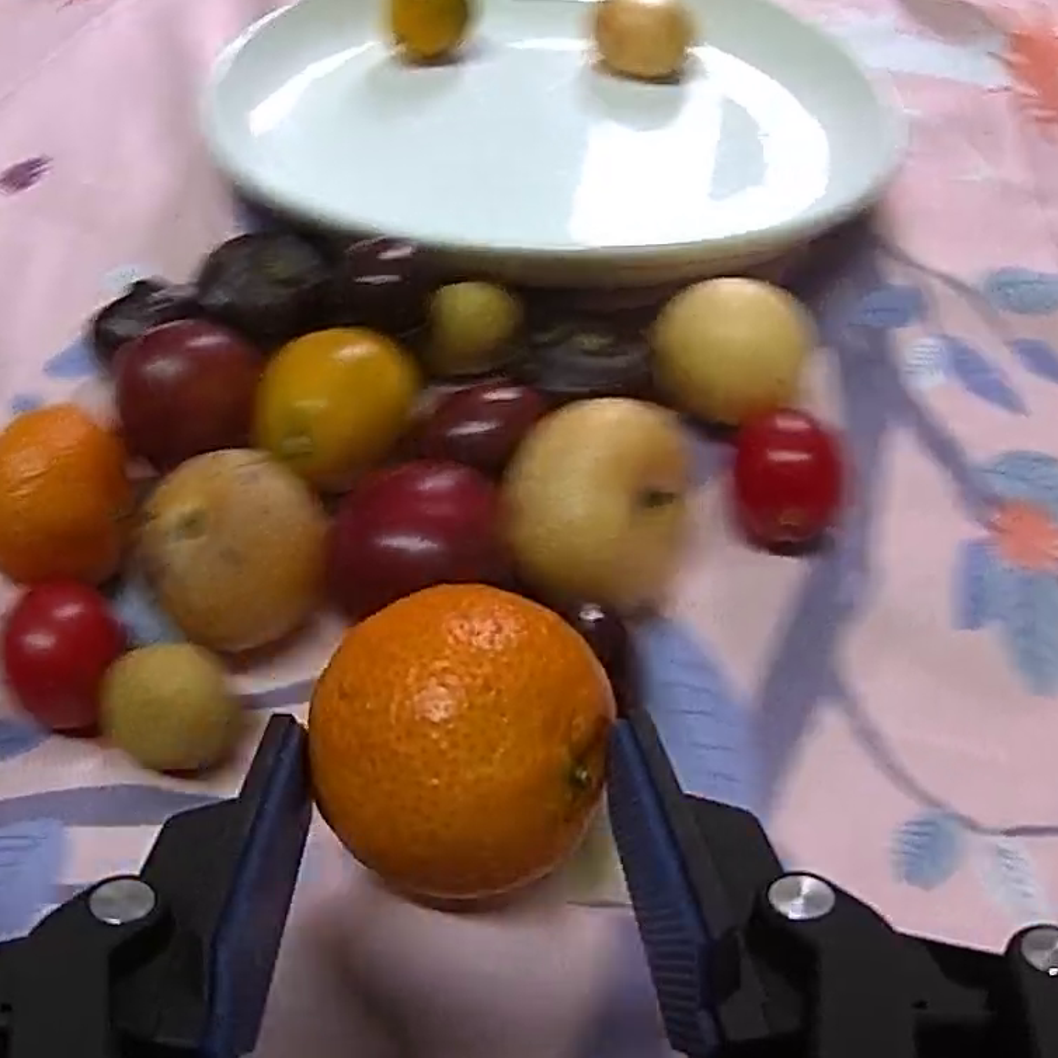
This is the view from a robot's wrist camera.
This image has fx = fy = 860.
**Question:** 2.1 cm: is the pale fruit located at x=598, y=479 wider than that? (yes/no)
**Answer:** Yes.

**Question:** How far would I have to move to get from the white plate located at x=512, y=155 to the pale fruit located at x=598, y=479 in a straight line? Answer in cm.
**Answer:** ~17.0 cm

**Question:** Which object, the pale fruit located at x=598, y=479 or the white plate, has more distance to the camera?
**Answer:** My answer is the white plate.

